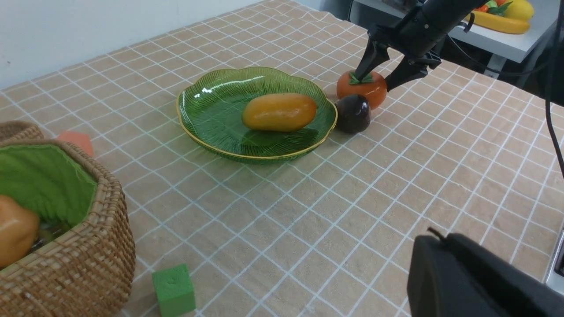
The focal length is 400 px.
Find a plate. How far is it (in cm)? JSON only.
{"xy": [212, 101], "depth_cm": 67.6}
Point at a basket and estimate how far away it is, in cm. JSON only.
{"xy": [69, 281], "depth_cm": 32.4}
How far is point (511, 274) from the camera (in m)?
0.092
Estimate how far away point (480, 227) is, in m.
0.548
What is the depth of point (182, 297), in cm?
38.7
